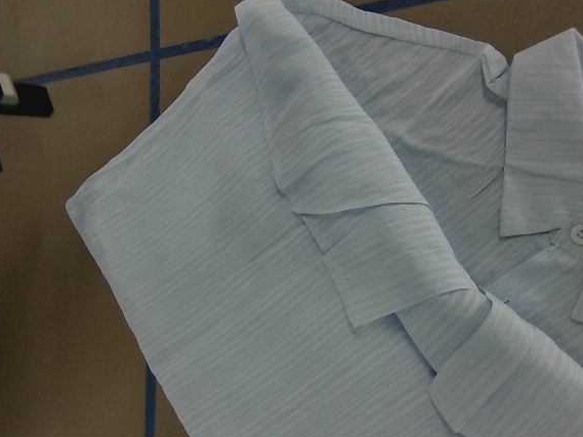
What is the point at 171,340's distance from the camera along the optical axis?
378mm

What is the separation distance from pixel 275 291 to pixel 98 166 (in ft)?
0.666

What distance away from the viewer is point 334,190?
1.129 feet

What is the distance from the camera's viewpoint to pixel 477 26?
0.324 meters

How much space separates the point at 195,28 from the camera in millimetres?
406

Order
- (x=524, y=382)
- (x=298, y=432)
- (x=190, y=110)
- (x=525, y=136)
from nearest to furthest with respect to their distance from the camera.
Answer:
(x=524, y=382), (x=525, y=136), (x=298, y=432), (x=190, y=110)

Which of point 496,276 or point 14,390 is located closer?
point 496,276

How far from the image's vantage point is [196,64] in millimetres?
402

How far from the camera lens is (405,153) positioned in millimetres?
332

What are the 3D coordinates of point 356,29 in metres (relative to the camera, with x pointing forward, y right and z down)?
(0.351, 0.048, -0.141)

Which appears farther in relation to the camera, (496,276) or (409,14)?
(409,14)

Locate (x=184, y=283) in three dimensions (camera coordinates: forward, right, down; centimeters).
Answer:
(38.1, -8.5, 5.3)

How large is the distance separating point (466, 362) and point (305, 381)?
0.112m

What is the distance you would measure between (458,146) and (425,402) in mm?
174

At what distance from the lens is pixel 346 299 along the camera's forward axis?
337 mm

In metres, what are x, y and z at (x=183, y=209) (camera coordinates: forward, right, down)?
(0.389, -0.088, -0.008)

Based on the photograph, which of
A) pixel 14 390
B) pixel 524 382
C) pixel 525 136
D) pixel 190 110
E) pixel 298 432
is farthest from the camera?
pixel 14 390

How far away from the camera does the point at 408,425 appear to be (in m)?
0.316

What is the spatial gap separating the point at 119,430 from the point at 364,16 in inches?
14.97

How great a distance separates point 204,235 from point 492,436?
24.7 centimetres

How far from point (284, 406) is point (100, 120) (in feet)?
0.963

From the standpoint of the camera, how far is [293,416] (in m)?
0.341
